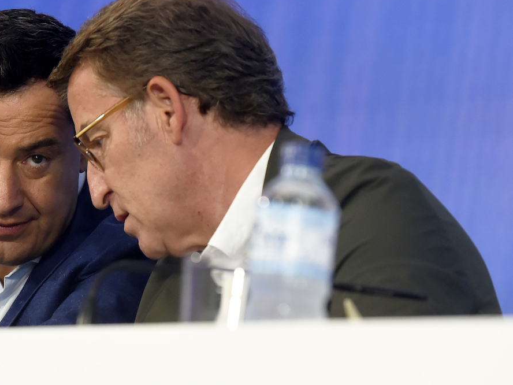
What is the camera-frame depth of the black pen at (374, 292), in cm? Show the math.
Edge pixels: (333, 285), (426, 298)
Real span parallel to the image plane ≈ 7.5 cm
Span in the image = sqrt((426 - 333)^2 + (298 - 285)^2) = 94 px
Focal length ≈ 4070 px
Depth = focal length * real span / span in the image = 4070 * 7.5 / 94 = 324.7 cm
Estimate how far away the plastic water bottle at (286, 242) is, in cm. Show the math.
Edge pixels: (304, 144), (284, 318)
Real span parallel to the image plane ≈ 13.1 cm
Span in the image = sqrt((304 - 284)^2 + (318 - 144)^2) = 175 px
Depth = focal length * real span / span in the image = 4070 * 13.1 / 175 = 304.7 cm
